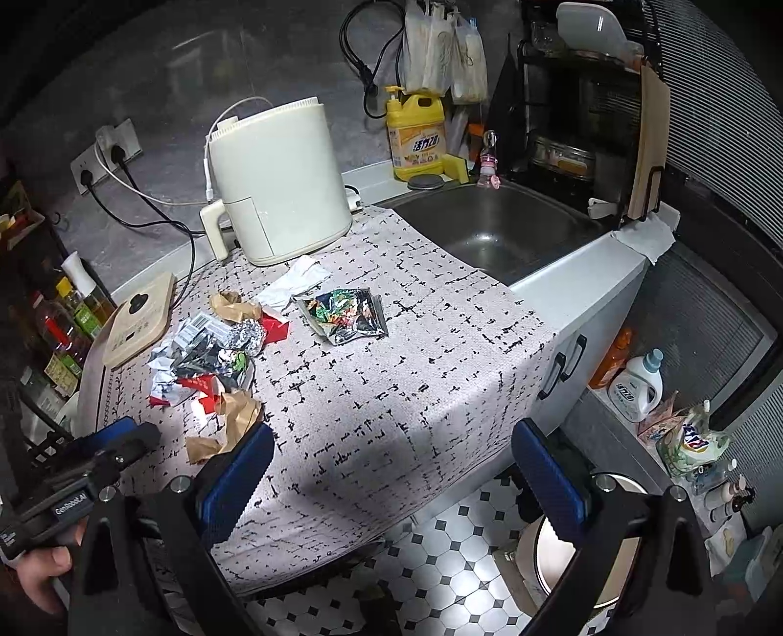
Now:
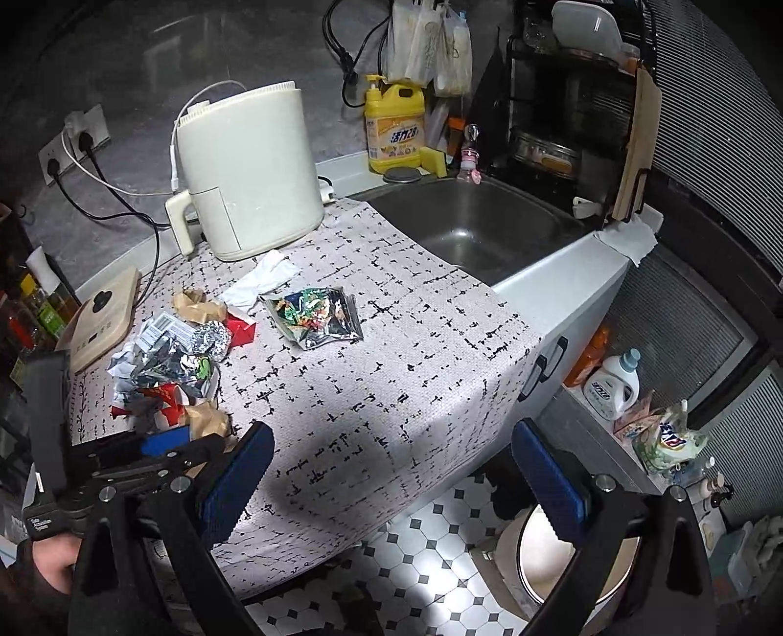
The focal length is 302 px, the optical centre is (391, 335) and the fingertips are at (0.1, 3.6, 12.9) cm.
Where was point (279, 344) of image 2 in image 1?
[310, 340]
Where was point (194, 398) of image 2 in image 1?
[230, 388]
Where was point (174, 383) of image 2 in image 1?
[212, 374]
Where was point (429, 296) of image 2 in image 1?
[450, 296]
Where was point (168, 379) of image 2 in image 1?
[206, 371]
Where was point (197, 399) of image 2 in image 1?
[233, 389]
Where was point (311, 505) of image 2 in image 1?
[336, 487]
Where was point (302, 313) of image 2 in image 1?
[332, 312]
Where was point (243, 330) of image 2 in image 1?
[277, 328]
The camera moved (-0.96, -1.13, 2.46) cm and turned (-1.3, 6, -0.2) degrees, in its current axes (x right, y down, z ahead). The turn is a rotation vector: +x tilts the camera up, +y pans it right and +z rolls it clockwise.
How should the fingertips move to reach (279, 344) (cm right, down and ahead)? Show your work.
Same point in image 1: (310, 340)
Lens distortion: small
With the camera's turn undone = (310, 340) rotated by (1.3, -6, 0.2) degrees = (275, 333)
Shift in y = 333 − 344 = -11 px
Pixels from centre = 333 − 335 = -2 px
Depth = (focal length × move down − pixels from centre × move ahead) / shift = (302 × (-1.13) − (-2) × 2.46) / (-11) = (-341.26 − (-4.92)) / (-11) = -336.34 / (-11) = 30.6 cm
Right of the camera ≈ -11.9 cm
Down from the camera ≈ 0.9 cm
Offset = (right, down, depth) − fingertips = (-11.9, 0.9, 30.6) − (0.1, 3.6, 12.9) = (-12.0, -2.7, 17.7) cm
Would the fingertips close on that exact spot? no
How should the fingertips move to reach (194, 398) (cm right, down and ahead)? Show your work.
Same point in image 1: (230, 388)
Lens distortion: too large to triangulate
Depth ≈ 24.5 cm
Right of the camera ≈ -19.3 cm
Down from the camera ≈ 6.2 cm
Offset = (right, down, depth) − fingertips = (-19.3, 6.2, 24.5) − (0.1, 3.6, 12.9) = (-19.4, 2.6, 11.6) cm
Would the fingertips close on that exact spot? no
